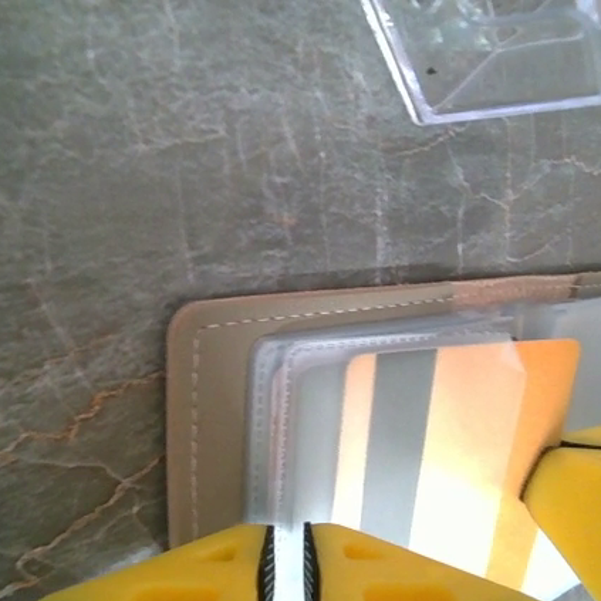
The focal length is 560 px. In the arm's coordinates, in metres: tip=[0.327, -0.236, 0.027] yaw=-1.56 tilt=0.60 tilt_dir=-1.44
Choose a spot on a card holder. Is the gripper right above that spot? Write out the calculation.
Card holder: pixel (206, 411)
Spot straight below the gripper: (264, 523)
Error right in the picture ≈ -0.008 m
Error up in the picture ≈ 0.023 m
Picture right, in the arm's axes = (cos(yaw), sin(yaw)) = (cos(-1.56), sin(-1.56)) = (0.011, -1.000)
Picture up, in the arm's axes = (-sin(yaw), cos(yaw)) = (1.000, 0.011)
Move = error right × picture right + error up × picture up = -0.008 × (0.011, -1.000) + 0.023 × (1.000, 0.011) = (0.023, 0.008) m
Goal = tip + move = (0.327, -0.236) + (0.023, 0.008) = (0.350, -0.228) m
Length of the move = √(0.023² + 0.008²) = 0.024 m
Lined up (within 0.02 m)? 0.024 ≥ 0.02, so no
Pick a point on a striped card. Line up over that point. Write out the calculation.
Striped card: pixel (458, 441)
Spot straight below the gripper: (264, 523)
Error right in the picture ≈ 0.041 m
Error up in the picture ≈ 0.007 m
Picture right, in the arm's axes = (cos(yaw), sin(yaw)) = (cos(-1.56), sin(-1.56)) = (0.011, -1.000)
Picture up, in the arm's axes = (-sin(yaw), cos(yaw)) = (1.000, 0.011)
Move = error right × picture right + error up × picture up = 0.041 × (0.011, -1.000) + 0.007 × (1.000, 0.011) = (0.007, -0.041) m
Goal = tip + move = (0.327, -0.236) + (0.007, -0.041) = (0.334, -0.277) m
Length of the move = √(0.007² + (-0.041)²) = 0.042 m
Already lined up (within 0.02 m)? 0.042 ≥ 0.02, so no
